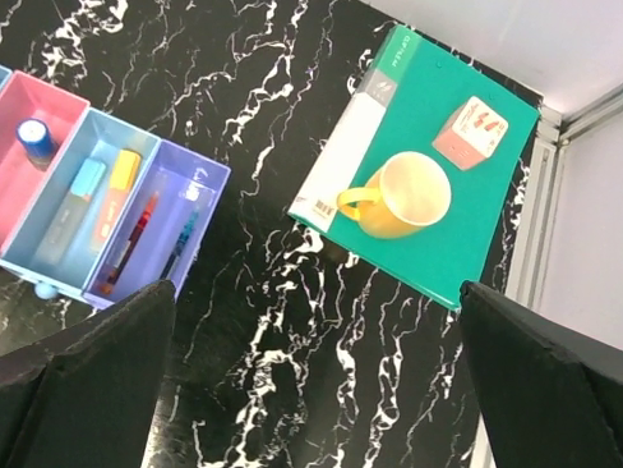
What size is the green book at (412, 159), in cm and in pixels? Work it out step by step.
True span ≈ 24.5 cm
Endpoints: (341, 118), (501, 210)
Span in pixels = sqrt((501 - 341)^2 + (210 - 118)^2) = 185 px
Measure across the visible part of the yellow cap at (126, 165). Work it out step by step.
True span ≈ 4.2 cm
Endpoints: (119, 188), (131, 151)
Span in pixels = sqrt((131 - 119)^2 + (188 - 151)^2) = 39 px
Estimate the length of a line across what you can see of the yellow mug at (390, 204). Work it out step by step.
True span ≈ 11.1 cm
Endpoints: (360, 226), (442, 170)
Span in pixels = sqrt((442 - 360)^2 + (226 - 170)^2) = 99 px
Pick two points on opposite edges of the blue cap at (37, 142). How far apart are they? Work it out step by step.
True span ≈ 4.0 cm
Endpoints: (25, 119), (45, 157)
Span in pixels = sqrt((45 - 25)^2 + (157 - 119)^2) = 43 px
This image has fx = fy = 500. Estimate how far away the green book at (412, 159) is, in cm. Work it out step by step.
Distance = focal length * true span / span in pixels = 500 * 24.5 / 185 = 66.2 cm
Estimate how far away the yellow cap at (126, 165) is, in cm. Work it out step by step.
Distance = focal length * true span / span in pixels = 500 * 4.2 / 39 = 53.8 cm
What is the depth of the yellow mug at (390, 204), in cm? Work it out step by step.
Distance = focal length * true span / span in pixels = 500 * 11.1 / 99 = 56.1 cm
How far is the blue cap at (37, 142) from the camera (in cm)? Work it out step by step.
Distance = focal length * true span / span in pixels = 500 * 4.0 / 43 = 46.5 cm
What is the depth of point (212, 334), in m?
0.525
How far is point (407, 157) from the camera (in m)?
0.531
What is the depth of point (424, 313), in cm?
59.9
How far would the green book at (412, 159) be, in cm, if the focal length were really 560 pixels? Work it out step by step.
Distance = focal length * true span / span in pixels = 560 * 24.5 / 185 = 74.2 cm
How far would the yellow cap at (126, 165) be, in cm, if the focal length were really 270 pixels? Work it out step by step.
Distance = focal length * true span / span in pixels = 270 * 4.2 / 39 = 29.1 cm
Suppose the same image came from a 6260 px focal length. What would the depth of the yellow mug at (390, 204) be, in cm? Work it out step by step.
Distance = focal length * true span / span in pixels = 6260 * 11.1 / 99 = 701.9 cm
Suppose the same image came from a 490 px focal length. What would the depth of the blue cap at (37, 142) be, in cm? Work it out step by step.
Distance = focal length * true span / span in pixels = 490 * 4.0 / 43 = 45.6 cm
